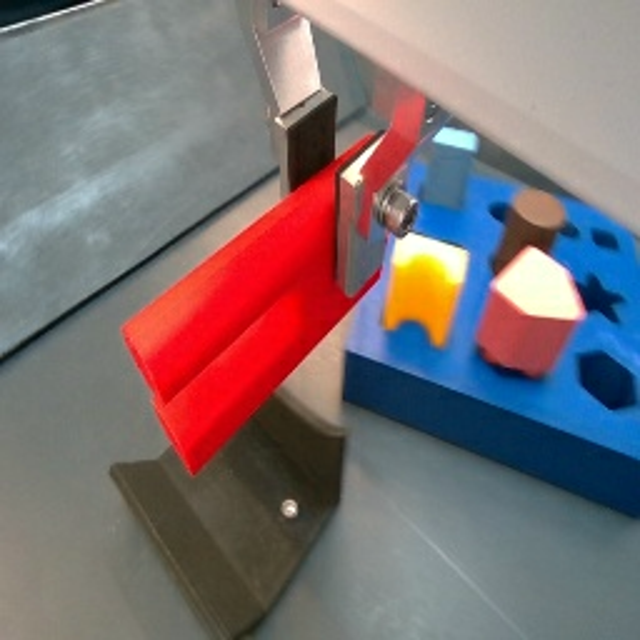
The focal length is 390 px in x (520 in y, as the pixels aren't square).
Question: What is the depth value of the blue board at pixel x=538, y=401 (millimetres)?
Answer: 272

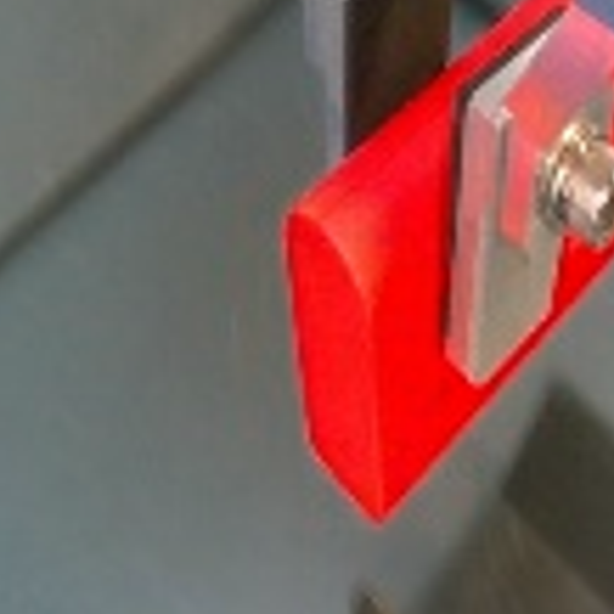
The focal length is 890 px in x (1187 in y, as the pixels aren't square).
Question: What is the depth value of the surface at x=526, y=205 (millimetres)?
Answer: 117

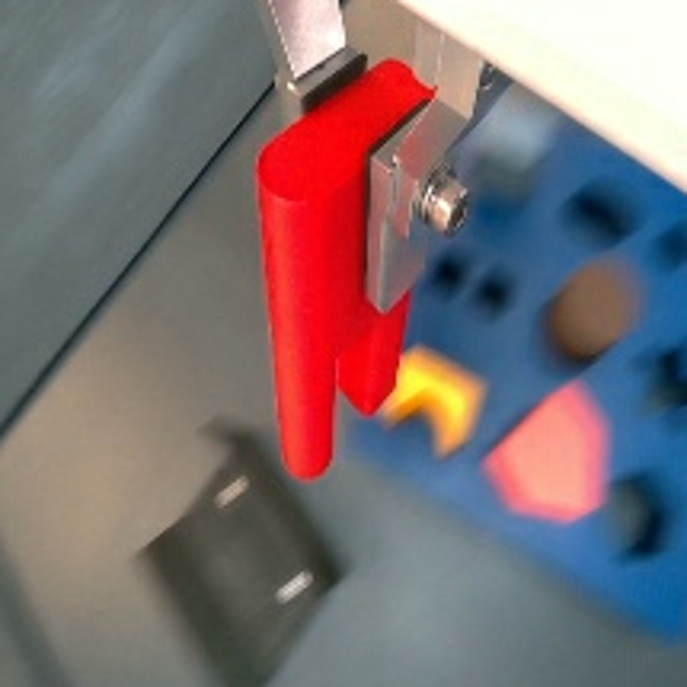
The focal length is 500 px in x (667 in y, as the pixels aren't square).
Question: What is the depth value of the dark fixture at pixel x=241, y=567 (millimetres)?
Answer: 394

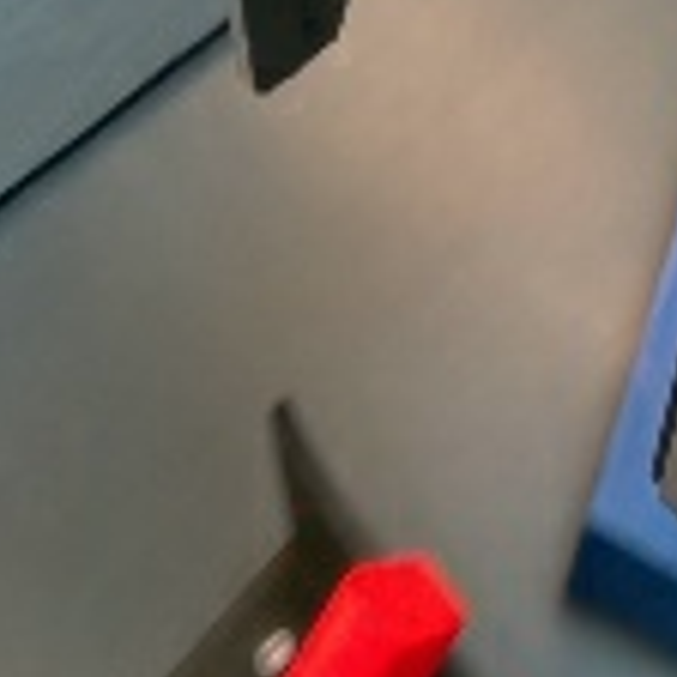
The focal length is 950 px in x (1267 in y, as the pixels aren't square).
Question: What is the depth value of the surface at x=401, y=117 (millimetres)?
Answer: 413

